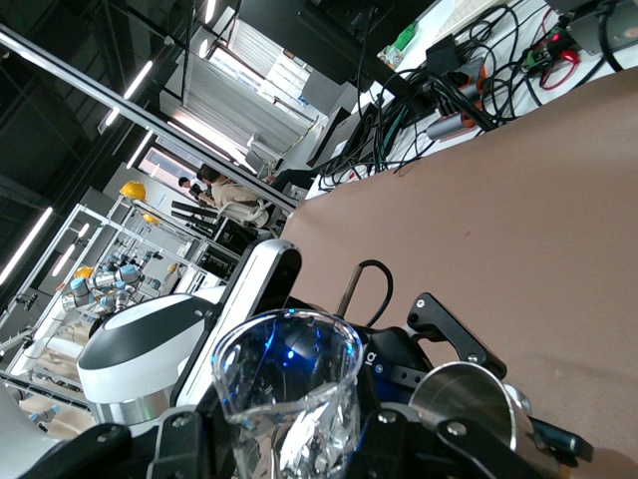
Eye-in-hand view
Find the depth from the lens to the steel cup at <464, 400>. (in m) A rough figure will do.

0.18

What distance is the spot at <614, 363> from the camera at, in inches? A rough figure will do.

11

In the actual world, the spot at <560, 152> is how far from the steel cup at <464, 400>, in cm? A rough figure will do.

36

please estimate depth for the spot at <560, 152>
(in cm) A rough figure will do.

42

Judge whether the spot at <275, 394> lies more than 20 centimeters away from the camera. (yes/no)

No

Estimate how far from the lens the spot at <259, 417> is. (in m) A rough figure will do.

0.12

